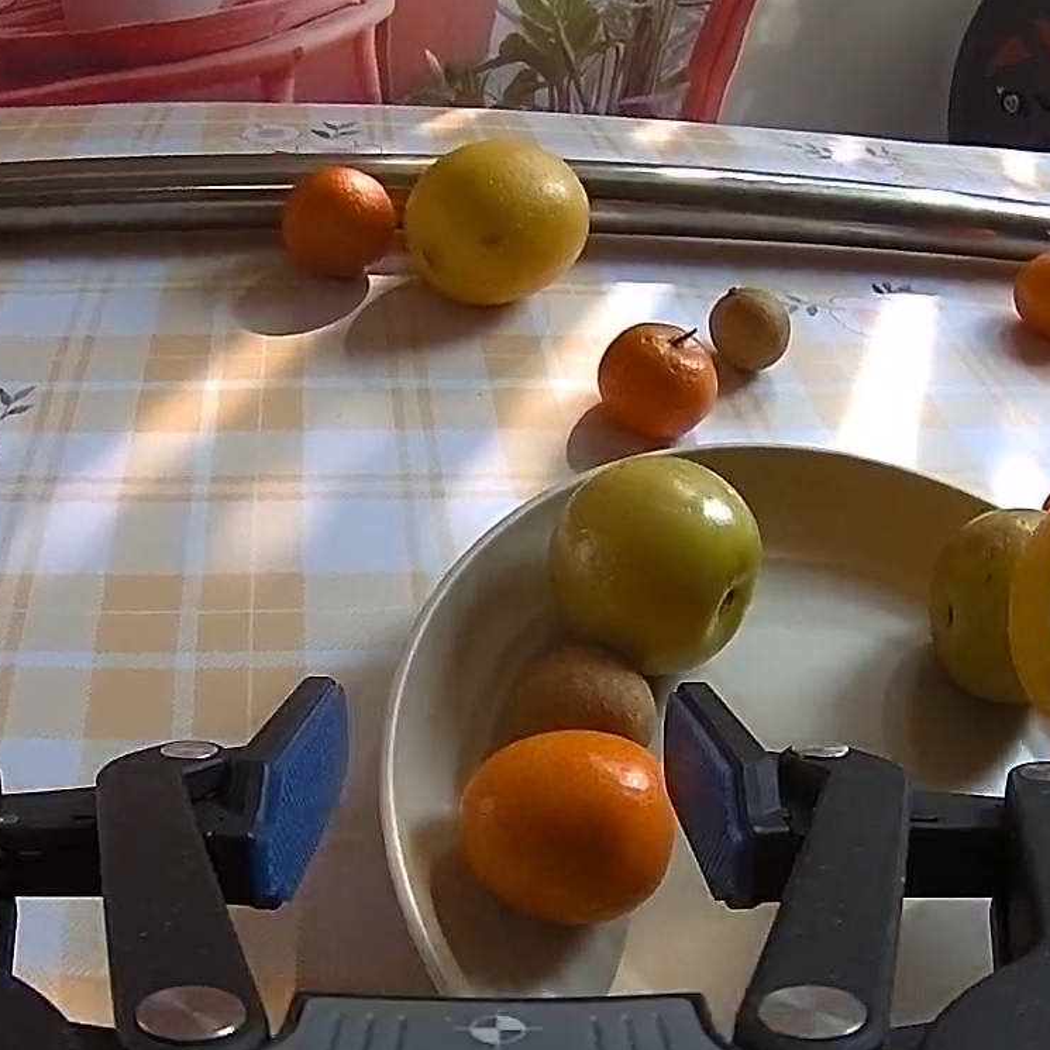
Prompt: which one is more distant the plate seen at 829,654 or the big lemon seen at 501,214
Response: The big lemon.

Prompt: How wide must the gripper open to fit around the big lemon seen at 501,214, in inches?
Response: Around 2.3 inches.

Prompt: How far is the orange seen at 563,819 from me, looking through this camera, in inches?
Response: Around 6.7 inches.

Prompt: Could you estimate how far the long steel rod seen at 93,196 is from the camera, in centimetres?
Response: Around 35.0 centimetres.

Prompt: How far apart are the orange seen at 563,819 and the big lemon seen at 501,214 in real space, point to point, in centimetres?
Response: Around 20.3 centimetres.

